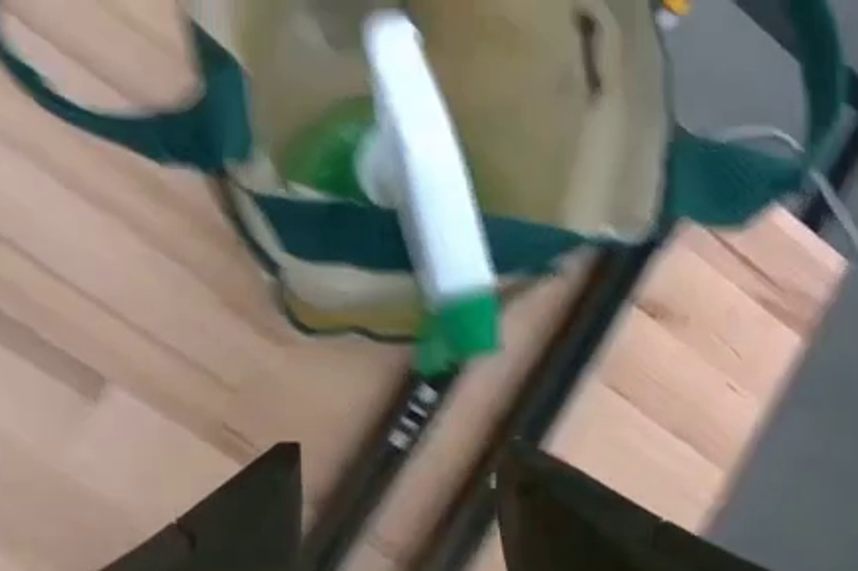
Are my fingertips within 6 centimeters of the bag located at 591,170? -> nope
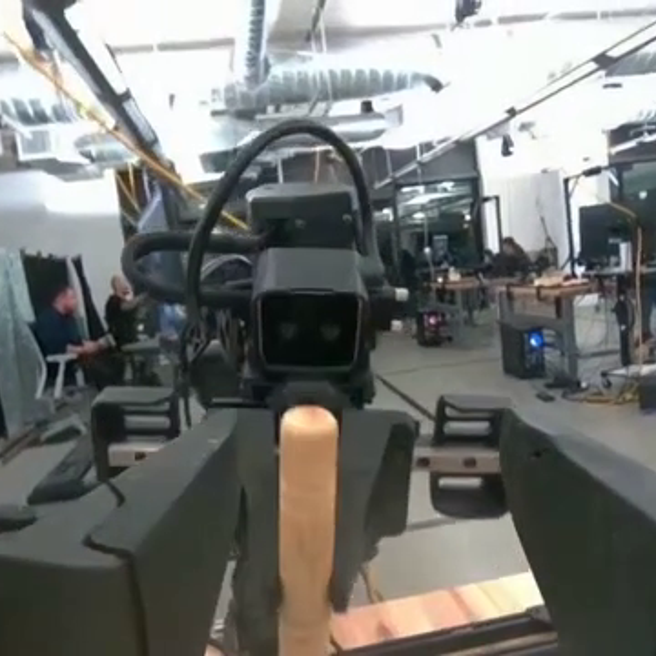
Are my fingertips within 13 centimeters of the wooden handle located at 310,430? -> yep
